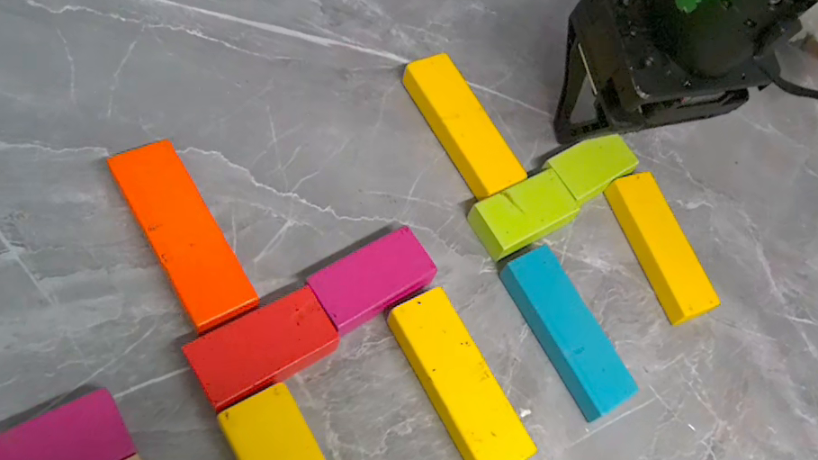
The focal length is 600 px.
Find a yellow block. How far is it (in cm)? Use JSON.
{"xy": [472, 406], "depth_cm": 28.6}
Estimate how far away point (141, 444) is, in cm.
24.9
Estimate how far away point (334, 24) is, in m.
0.37
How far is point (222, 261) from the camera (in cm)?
27.5
